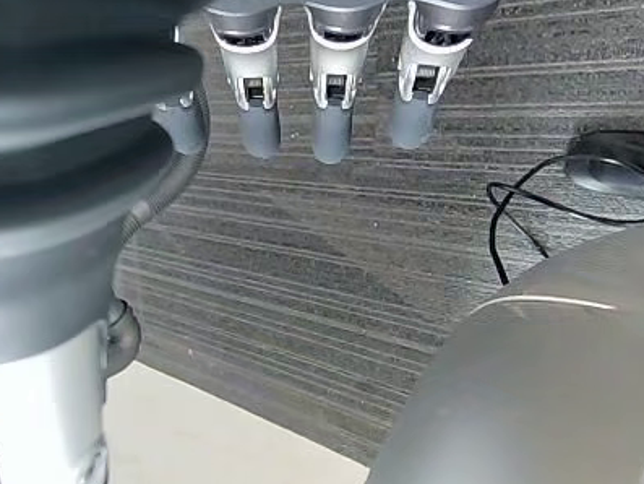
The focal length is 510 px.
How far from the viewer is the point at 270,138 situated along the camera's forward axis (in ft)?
0.595

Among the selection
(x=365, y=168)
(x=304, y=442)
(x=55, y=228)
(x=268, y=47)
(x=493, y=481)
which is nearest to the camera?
(x=55, y=228)

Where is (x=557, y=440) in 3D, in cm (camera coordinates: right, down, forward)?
(5.1, 4.3, 11.7)

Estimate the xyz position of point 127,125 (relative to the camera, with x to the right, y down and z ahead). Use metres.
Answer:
(-0.025, -0.015, 0.065)

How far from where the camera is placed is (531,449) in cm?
11.5

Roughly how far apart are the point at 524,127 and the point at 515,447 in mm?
546

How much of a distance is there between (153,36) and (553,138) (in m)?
0.600

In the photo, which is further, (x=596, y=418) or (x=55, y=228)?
(x=596, y=418)

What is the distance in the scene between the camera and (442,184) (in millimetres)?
667

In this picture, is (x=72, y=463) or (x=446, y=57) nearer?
(x=72, y=463)

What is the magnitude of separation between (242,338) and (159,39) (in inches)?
35.44

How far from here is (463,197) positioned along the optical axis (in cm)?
65.7

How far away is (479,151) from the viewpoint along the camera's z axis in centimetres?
63.0

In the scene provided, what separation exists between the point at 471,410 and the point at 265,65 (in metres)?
0.107

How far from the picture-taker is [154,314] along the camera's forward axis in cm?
104.9

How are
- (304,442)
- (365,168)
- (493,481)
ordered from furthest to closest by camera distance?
(304,442), (365,168), (493,481)

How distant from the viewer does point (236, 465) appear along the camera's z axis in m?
0.839

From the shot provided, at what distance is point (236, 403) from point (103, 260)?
974 mm

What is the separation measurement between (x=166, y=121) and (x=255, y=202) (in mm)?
661

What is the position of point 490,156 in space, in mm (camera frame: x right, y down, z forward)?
(203, -103, 625)

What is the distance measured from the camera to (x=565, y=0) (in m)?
0.540

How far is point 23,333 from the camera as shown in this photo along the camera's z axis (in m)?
0.059

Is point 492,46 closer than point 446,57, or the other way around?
point 446,57
